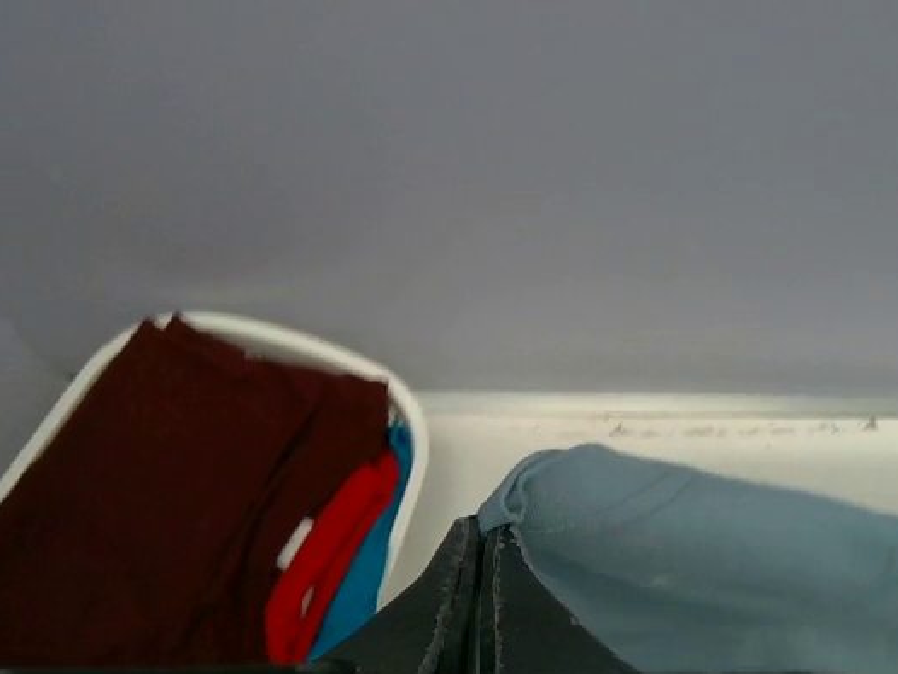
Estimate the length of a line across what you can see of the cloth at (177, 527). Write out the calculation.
Actual span ≈ 16.6 cm
Endpoints: (43, 453), (274, 582)
Span in the image = √((274 - 43)² + (582 - 453)²) = 265 px
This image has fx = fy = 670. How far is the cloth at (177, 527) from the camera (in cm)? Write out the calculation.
Distance = focal length × actual span / span in the image = 670 × 16.6 / 265 = 42.0 cm
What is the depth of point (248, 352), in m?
0.470
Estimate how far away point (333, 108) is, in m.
0.321
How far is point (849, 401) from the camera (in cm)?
60.5
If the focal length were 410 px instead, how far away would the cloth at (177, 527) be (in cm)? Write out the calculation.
Distance = focal length × actual span / span in the image = 410 × 16.6 / 265 = 25.7 cm
